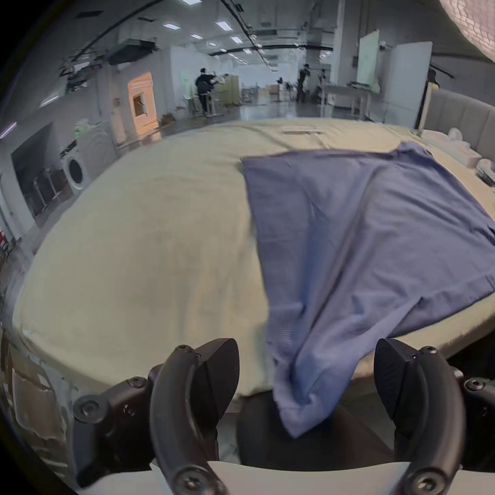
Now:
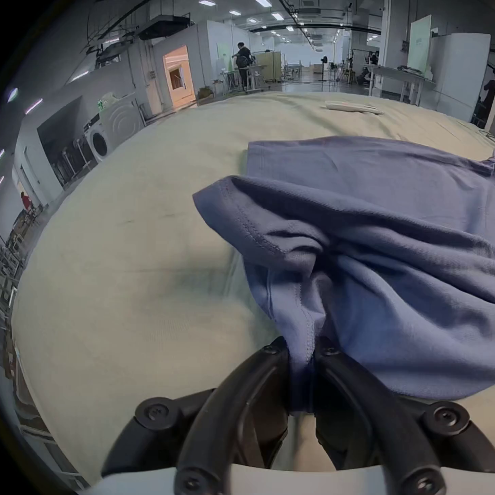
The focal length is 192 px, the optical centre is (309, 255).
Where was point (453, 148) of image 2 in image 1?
[370, 148]
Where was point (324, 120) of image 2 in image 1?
[281, 142]
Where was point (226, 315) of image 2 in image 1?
[250, 214]
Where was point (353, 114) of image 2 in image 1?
[301, 135]
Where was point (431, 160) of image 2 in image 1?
[345, 156]
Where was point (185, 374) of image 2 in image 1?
[233, 234]
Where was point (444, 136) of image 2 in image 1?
[367, 140]
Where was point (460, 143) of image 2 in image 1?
[380, 144]
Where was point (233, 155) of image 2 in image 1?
[231, 165]
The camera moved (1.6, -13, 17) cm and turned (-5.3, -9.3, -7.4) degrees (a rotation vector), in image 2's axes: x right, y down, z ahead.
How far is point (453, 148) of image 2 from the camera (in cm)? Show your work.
Same point in image 1: (370, 148)
Lens distortion: too large to triangulate
Depth ~ 29.3 cm
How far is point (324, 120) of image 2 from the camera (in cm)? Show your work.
Same point in image 1: (281, 142)
Lens distortion: too large to triangulate
Depth ~ 31.2 cm
